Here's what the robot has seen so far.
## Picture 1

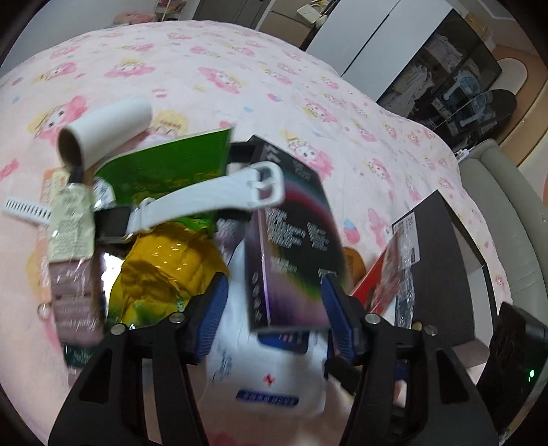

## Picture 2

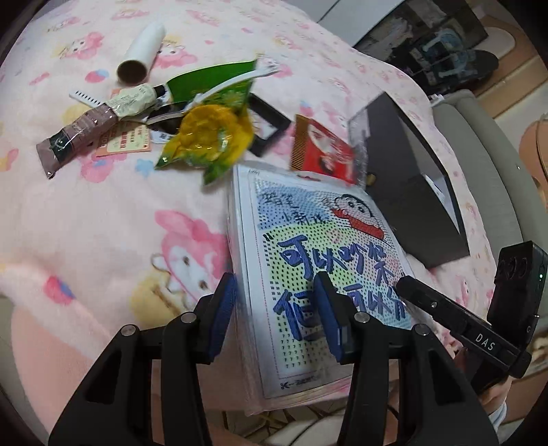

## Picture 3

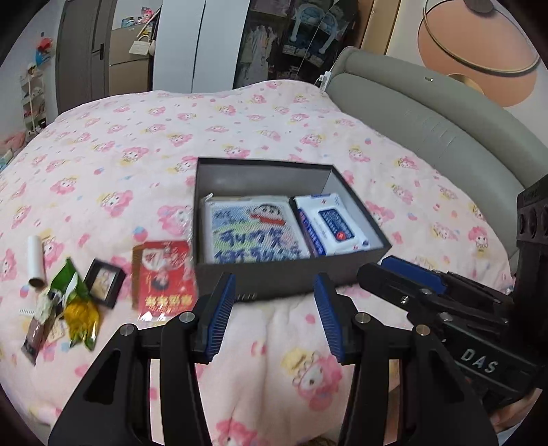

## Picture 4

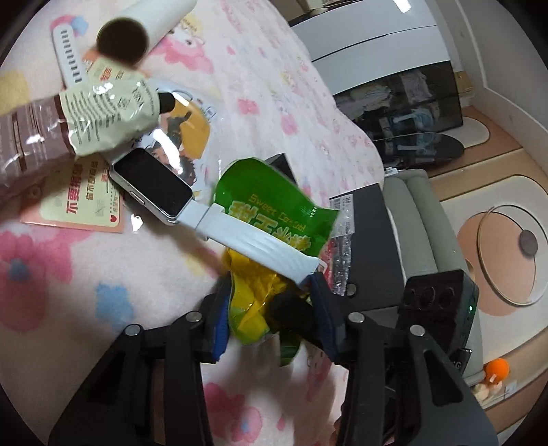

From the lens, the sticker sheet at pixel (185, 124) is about 11cm away.
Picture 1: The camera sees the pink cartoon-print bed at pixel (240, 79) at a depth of 34cm.
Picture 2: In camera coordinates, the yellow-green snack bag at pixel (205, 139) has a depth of 16cm.
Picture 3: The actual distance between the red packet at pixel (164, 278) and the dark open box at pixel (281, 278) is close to 18cm.
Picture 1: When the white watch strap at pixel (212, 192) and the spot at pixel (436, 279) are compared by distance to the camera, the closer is the white watch strap at pixel (212, 192).
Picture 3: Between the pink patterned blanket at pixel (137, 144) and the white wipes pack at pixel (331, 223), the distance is 61cm.
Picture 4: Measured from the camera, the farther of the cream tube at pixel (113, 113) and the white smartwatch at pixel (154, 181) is the white smartwatch.
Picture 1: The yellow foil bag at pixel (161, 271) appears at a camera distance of 9cm.
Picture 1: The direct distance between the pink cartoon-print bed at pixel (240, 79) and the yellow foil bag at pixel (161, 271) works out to 40cm.
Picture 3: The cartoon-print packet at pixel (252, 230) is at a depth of 36cm.
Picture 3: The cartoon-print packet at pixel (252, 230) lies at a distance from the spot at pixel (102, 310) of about 29cm.
